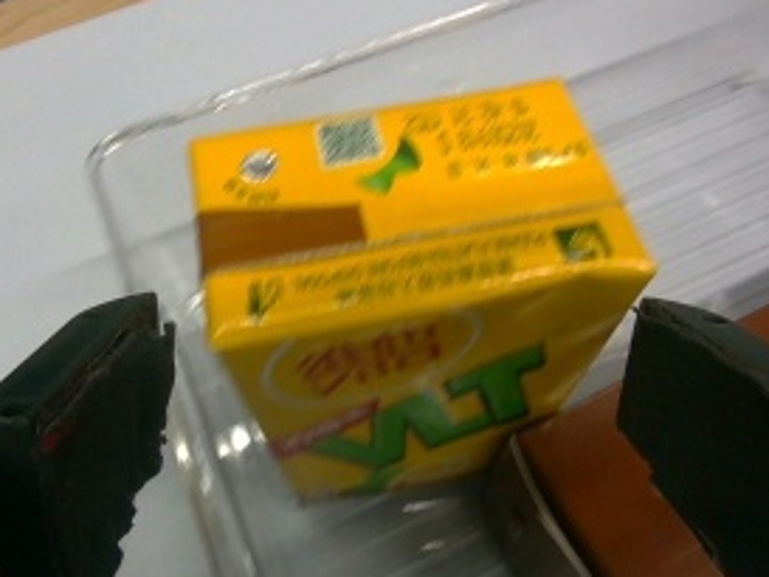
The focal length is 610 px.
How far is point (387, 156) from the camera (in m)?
0.094
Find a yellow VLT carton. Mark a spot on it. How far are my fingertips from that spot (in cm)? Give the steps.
Where the fingertips would meet: pixel (393, 348), depth ≈ 11.2 cm
Yellow VLT carton: pixel (426, 263), depth ≈ 8.5 cm
Ahead = object depth - fingertip depth = 8.5 - 11.2 = -2.7 cm
Right of the fingertips ≈ 0.2 cm
Down from the fingertips ≈ -1.3 cm
Distance = sqrt(ahead^2 + right^2 + down^2) = sqrt((-2.7)^2 + 0.2^2 + (-1.3)^2) = 3.0 cm
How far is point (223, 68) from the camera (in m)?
0.282
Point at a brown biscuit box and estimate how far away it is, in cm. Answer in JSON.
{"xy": [573, 491], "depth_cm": 12.0}
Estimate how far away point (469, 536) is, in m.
0.175
